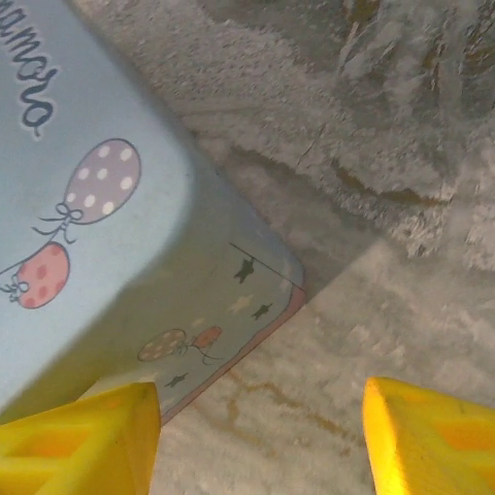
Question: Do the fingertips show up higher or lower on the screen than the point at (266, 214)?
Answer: lower

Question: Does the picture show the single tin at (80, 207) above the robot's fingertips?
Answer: yes

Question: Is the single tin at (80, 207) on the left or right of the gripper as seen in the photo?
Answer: left

